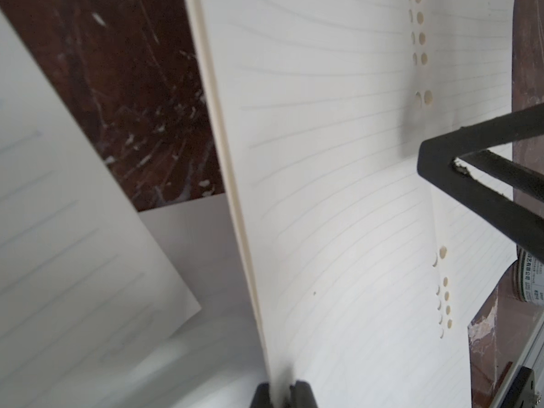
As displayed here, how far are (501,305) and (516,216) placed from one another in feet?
0.743

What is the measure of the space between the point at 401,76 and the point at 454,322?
16.0 centimetres

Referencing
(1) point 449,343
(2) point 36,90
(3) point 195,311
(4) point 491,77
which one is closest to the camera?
(2) point 36,90

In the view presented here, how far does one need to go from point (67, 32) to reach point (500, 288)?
35.0 centimetres

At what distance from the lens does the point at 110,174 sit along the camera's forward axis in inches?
3.29

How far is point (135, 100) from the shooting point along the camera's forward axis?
92mm

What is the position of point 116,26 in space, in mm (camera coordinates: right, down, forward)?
(-42, -45, 89)

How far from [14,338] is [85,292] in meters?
0.017

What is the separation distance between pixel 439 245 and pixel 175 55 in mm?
172

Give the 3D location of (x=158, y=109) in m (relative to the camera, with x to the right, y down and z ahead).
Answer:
(-0.034, -0.026, 0.096)

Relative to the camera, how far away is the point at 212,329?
4.08 inches

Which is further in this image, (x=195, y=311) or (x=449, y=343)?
(x=449, y=343)

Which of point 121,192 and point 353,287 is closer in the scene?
point 121,192

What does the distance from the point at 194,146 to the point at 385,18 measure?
0.105 m

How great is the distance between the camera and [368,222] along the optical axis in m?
0.140

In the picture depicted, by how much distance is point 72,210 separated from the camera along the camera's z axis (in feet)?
0.261

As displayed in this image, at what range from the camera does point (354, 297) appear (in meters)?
0.135

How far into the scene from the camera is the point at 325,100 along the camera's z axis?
0.119 metres

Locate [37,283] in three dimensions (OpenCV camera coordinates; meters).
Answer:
(-0.058, 0.019, 0.077)

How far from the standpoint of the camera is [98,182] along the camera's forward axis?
8.2 centimetres

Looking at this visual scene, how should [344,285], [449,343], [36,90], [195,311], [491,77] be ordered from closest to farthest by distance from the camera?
[36,90]
[195,311]
[344,285]
[449,343]
[491,77]

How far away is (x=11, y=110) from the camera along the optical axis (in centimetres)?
7.3

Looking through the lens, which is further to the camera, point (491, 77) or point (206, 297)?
point (491, 77)
